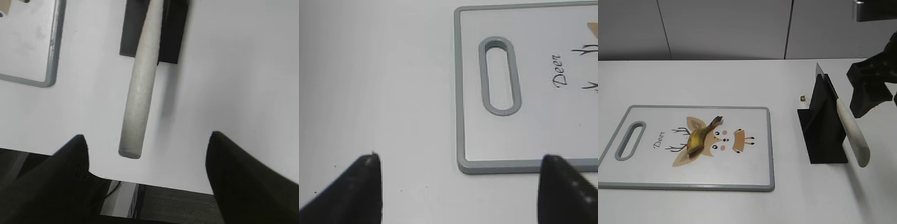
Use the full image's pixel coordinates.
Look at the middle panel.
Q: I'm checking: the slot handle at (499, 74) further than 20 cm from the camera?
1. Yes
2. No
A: 1. Yes
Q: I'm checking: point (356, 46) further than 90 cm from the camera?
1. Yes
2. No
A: 2. No
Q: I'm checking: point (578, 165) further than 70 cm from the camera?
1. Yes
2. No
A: 2. No
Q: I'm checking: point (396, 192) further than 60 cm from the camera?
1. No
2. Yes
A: 1. No
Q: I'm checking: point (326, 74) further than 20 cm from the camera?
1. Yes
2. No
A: 1. Yes
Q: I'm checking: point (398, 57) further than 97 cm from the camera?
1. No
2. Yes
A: 1. No
